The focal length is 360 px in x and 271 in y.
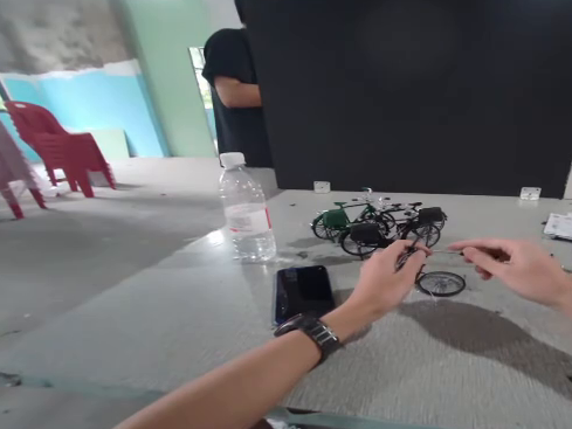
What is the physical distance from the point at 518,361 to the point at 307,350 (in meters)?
0.211

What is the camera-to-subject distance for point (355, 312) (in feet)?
1.141

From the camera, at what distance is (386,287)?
0.364 metres

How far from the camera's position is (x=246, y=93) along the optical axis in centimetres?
131.7

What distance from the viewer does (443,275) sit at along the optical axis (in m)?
0.479

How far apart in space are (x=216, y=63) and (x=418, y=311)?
4.275 feet

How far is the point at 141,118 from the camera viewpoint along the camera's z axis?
6.481 m

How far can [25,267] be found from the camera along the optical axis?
7.866 ft

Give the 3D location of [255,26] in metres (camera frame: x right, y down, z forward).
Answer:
(-0.056, -0.586, 0.966)

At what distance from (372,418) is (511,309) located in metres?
0.246

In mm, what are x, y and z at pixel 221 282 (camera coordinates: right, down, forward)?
(-91, 138, 572)

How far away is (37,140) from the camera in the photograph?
4.243 meters

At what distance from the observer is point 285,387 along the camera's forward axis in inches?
11.98

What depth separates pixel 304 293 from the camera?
787mm

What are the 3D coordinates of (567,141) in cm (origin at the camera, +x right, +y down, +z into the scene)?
(66.9, -23.7, 76.0)
